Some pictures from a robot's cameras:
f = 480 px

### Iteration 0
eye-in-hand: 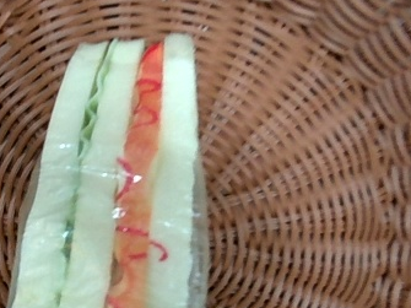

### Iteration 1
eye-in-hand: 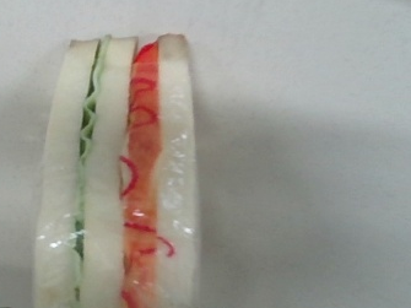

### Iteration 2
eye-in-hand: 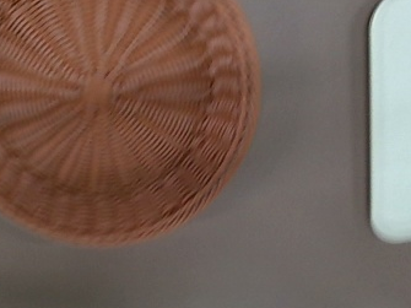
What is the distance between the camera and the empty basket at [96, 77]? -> About 0.454m.
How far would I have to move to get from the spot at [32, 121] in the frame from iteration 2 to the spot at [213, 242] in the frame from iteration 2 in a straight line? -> Somewhere around 0.238m.
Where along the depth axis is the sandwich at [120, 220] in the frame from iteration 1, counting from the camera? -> Estimated at 0.141m.
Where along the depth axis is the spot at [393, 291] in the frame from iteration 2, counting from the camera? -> It's roughly 0.590m from the lens.
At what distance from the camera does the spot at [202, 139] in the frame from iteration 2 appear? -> 0.478m, roughly.
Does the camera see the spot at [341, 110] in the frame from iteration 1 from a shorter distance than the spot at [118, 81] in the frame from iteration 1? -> No.
